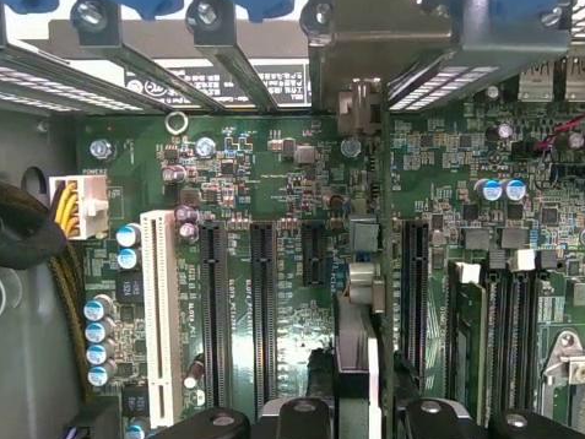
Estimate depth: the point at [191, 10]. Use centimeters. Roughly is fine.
around 8cm
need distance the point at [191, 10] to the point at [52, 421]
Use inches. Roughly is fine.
around 7in
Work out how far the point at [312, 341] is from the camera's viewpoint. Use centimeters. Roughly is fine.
around 20cm
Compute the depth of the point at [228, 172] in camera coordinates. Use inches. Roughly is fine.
around 8in
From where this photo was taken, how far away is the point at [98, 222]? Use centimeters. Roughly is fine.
around 19cm
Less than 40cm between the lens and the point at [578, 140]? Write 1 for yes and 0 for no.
1
